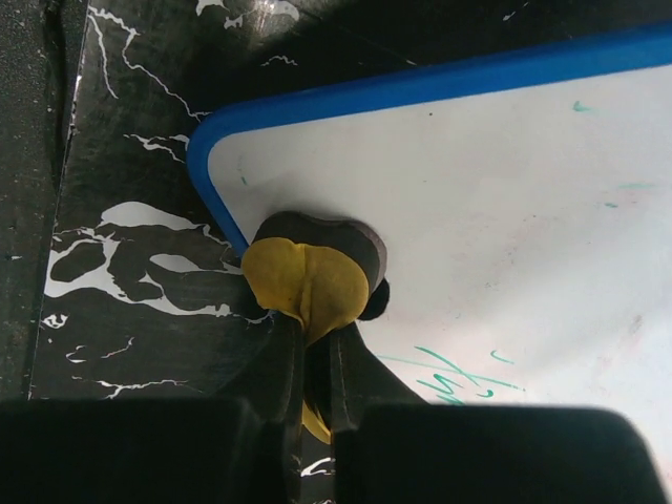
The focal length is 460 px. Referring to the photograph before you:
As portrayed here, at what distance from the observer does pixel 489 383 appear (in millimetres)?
168

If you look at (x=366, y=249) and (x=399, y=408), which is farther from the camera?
(x=366, y=249)

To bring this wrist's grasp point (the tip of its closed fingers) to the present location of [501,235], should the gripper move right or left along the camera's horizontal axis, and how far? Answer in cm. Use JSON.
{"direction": "right", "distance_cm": 5.3}

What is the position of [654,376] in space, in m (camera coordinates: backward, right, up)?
(-0.142, 0.099, -0.039)

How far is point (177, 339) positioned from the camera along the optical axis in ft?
0.538

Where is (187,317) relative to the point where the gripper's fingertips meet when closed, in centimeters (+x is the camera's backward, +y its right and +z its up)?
(-1.0, -4.1, -0.4)

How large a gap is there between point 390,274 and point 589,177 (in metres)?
0.057

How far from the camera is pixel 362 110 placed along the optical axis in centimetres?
9.9

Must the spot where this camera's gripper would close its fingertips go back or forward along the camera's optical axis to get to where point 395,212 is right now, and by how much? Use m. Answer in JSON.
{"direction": "back", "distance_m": 0.032}

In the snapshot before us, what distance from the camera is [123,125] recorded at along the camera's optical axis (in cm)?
11.5

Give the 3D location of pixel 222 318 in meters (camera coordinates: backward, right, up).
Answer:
(-0.164, -0.042, -0.024)

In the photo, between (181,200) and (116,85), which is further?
(181,200)

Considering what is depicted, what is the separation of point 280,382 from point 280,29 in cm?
8.5

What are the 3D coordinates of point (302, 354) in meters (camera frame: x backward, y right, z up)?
(-0.103, -0.008, -0.023)

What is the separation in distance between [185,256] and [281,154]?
55 millimetres

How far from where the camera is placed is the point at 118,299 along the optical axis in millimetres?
145

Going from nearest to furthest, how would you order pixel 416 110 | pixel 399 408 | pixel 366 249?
pixel 399 408, pixel 416 110, pixel 366 249

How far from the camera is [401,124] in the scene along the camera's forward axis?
9.9 cm

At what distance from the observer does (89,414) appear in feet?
0.110

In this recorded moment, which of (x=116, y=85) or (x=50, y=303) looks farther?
(x=50, y=303)

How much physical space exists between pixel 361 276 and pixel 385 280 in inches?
0.95

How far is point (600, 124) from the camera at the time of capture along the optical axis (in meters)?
0.090

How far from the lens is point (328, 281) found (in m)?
0.113

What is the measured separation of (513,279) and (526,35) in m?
0.073

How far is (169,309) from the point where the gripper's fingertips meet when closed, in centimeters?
4.6

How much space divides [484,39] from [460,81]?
5.4 centimetres

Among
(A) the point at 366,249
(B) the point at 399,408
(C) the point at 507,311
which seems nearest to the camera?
(B) the point at 399,408
